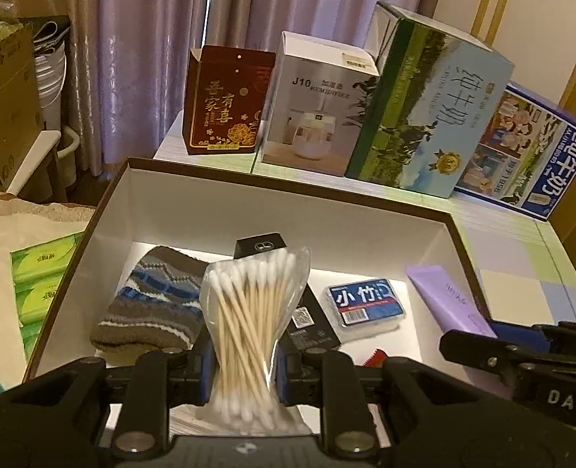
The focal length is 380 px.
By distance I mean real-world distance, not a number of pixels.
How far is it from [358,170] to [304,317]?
1.154ft

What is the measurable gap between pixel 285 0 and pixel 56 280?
3.879 feet

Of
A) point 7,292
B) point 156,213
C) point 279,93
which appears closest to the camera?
point 156,213

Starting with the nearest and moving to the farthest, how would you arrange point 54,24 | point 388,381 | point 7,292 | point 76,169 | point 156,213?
point 388,381, point 156,213, point 7,292, point 54,24, point 76,169

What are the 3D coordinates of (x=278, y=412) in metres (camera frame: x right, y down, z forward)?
(-0.002, 0.060, 0.115)

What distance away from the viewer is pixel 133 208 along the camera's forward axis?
0.363m

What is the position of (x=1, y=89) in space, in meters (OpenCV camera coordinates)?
(-0.747, -0.397, 0.719)

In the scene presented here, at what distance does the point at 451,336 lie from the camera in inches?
7.56

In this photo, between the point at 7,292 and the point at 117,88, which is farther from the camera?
the point at 117,88

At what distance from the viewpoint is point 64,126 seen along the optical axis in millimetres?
1363

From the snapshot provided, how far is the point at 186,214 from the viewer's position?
0.373 meters

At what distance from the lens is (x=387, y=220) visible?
0.381 metres

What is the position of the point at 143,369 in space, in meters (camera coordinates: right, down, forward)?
(-0.035, 0.034, 0.083)

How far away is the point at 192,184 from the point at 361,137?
297 millimetres

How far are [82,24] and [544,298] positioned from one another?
5.236ft

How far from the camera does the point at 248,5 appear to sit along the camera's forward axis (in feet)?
3.826

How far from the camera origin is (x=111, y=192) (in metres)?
0.298

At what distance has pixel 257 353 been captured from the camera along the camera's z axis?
12.9 cm

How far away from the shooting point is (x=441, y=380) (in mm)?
84

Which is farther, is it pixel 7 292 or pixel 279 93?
pixel 7 292

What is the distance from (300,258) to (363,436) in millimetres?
104

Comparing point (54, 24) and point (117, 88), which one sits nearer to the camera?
point (54, 24)

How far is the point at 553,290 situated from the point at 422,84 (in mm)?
413
